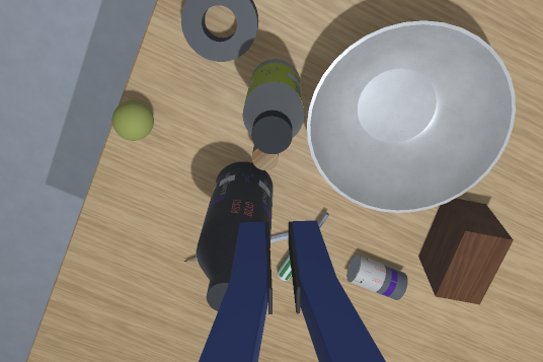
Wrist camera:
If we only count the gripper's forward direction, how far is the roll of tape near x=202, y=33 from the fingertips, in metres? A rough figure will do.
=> 0.29 m
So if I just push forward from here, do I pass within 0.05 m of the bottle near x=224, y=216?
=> no
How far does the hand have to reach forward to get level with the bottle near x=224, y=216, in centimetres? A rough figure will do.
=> 21 cm
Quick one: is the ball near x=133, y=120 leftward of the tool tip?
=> yes
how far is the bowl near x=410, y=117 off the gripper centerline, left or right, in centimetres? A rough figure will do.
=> right 15 cm
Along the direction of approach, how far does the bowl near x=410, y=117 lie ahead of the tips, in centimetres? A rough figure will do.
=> 30 cm
